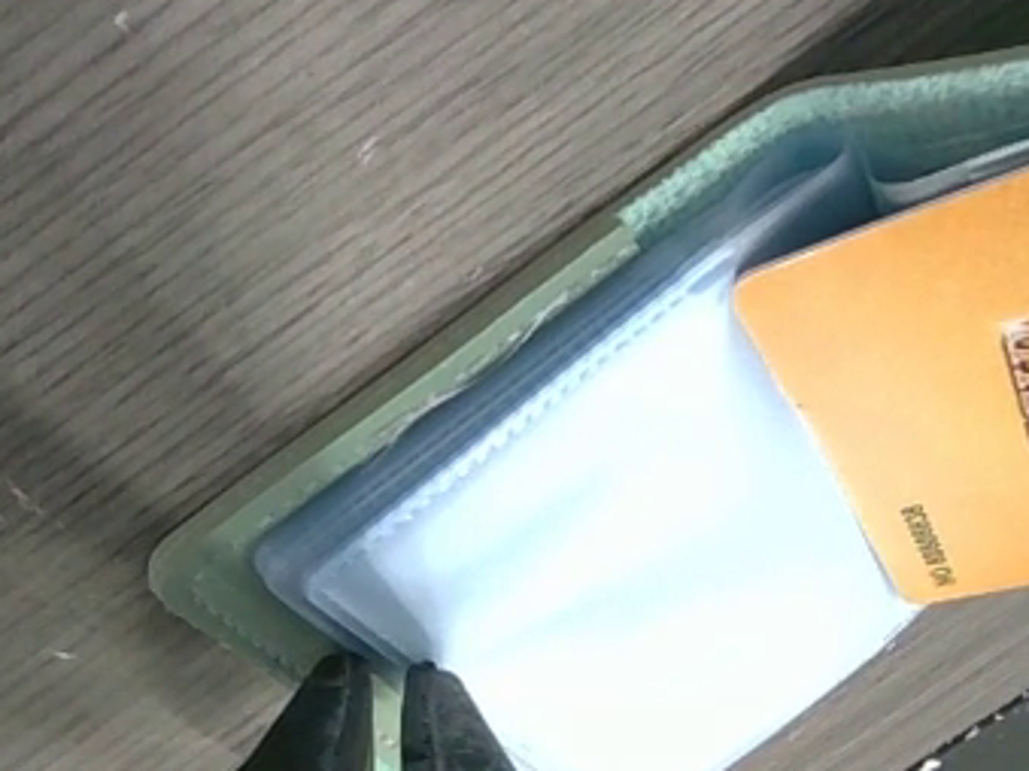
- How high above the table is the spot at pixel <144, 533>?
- 0.0 inches
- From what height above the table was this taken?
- 3.5 inches
